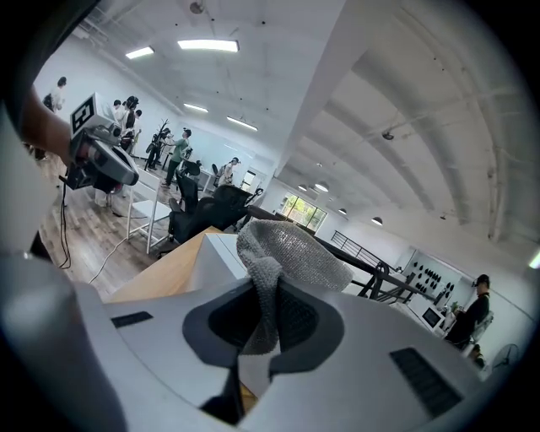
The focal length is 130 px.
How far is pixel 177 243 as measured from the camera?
1.53 m

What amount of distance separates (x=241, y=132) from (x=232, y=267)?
616.6cm

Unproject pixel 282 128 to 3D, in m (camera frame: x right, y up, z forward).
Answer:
(0.537, 3.377, 4.418)

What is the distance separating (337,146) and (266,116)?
278.8 centimetres

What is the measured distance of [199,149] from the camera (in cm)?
498.7

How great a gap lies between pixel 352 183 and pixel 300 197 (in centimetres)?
267.1

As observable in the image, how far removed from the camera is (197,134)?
4.86 m

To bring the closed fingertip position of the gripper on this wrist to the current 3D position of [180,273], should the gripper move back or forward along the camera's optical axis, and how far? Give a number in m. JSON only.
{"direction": "forward", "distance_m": 0.304}

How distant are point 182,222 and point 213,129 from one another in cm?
573.1

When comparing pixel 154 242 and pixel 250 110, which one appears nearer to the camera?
pixel 154 242

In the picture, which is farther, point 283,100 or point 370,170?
point 370,170

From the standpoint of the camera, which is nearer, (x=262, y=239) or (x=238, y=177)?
(x=262, y=239)

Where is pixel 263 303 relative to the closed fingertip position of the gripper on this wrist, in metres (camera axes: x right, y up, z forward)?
(0.003, -0.014, -0.021)

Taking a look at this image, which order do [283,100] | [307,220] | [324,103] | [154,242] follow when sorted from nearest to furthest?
1. [324,103]
2. [154,242]
3. [283,100]
4. [307,220]

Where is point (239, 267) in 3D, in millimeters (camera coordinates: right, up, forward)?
(-57, -104, 237)

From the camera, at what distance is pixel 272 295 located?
86mm

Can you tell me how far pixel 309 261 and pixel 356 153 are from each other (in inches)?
188.86

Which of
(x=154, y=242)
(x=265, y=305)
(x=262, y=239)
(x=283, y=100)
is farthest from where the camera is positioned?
(x=283, y=100)

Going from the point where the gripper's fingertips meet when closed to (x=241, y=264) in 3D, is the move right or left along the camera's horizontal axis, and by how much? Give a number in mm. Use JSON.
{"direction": "left", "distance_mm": 48}

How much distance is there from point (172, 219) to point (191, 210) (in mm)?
469

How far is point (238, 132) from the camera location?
5004mm

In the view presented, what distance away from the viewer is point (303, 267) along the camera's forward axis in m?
0.11

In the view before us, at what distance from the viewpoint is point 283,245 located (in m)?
0.12

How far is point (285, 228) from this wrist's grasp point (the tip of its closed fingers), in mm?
49

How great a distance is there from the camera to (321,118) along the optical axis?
2961 mm

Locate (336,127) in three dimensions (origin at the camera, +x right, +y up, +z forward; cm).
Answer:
(194.9, 251.6, 300.6)

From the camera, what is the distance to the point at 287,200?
669.6 centimetres
